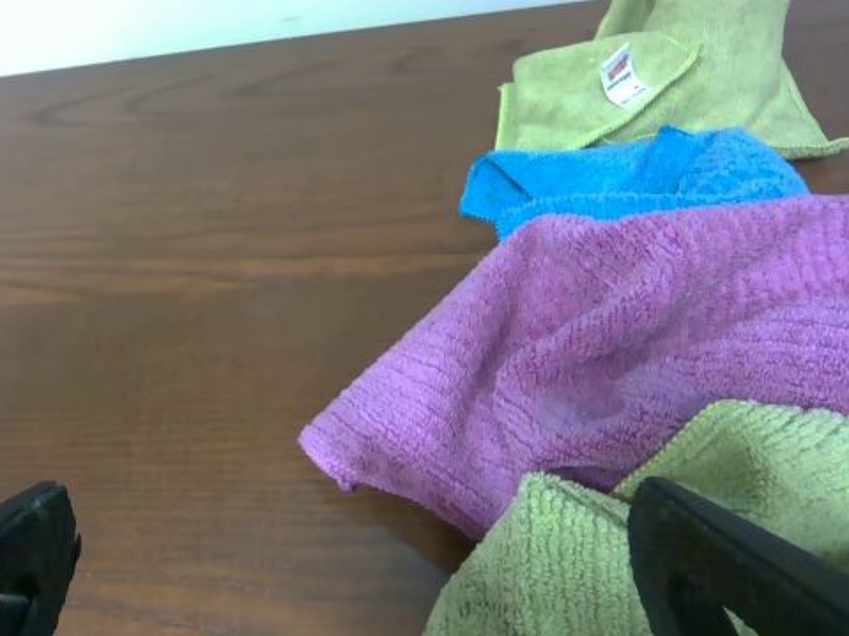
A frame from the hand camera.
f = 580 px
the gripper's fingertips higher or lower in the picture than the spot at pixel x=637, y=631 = higher
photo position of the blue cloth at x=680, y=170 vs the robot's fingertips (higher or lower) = higher
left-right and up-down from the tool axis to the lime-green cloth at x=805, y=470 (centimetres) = 13.2 right and 3.7 down
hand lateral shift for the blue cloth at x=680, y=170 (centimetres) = 17.8 right
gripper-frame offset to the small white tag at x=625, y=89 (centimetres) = 16.5 right, 5.3 up and 29.2 forward
